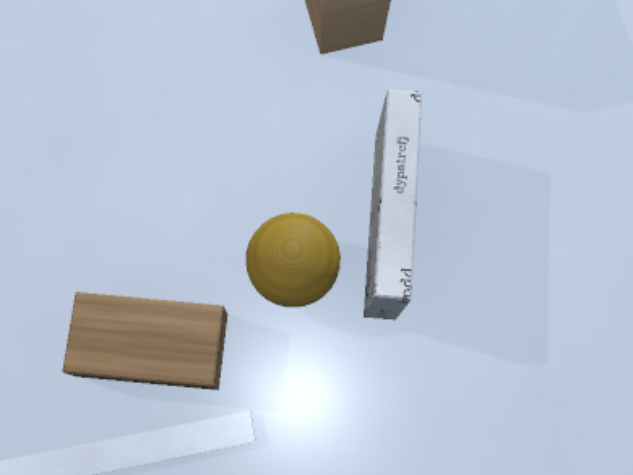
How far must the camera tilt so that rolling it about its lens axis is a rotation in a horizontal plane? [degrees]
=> roughly 16 deg
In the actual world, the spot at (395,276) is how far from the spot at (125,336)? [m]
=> roughly 0.11 metres
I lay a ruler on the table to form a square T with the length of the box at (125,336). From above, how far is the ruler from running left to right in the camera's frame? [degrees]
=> roughly 90 deg
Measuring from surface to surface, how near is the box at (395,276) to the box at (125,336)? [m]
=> roughly 0.06 metres
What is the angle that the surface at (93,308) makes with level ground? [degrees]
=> roughly 0 deg
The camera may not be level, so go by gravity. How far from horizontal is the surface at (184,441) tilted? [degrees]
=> roughly 0 deg
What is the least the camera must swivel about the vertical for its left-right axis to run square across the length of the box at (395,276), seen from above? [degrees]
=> roughly 0 deg
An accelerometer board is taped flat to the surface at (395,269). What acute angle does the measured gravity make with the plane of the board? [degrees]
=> roughly 90 deg
